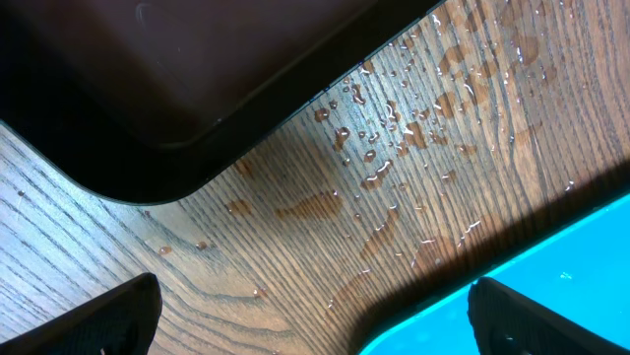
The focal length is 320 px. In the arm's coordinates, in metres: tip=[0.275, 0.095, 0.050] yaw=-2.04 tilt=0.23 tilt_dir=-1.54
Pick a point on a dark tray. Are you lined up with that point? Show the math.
Dark tray: at (134, 173)
Spot straight below the gripper: (288, 207)
Offset right in the picture ≈ -0.055 m
Offset up in the picture ≈ 0.028 m
Picture right, in the arm's axes = (cos(yaw), sin(yaw)) = (cos(-2.04), sin(-2.04)) = (-0.452, -0.892)
Picture up, in the arm's axes = (-sin(yaw), cos(yaw)) = (0.892, -0.452)
Move = offset right × picture right + offset up × picture up = -0.055 × (-0.452, -0.892) + 0.028 × (0.892, -0.452) = (0.050, 0.036) m
New position = tip + move = (0.275, 0.095) + (0.050, 0.036) = (0.325, 0.131) m
Length of the move = √(0.050² + 0.036²) = 0.062 m
Lined up (within 0.02 m)? 0.062 ≥ 0.02, so no
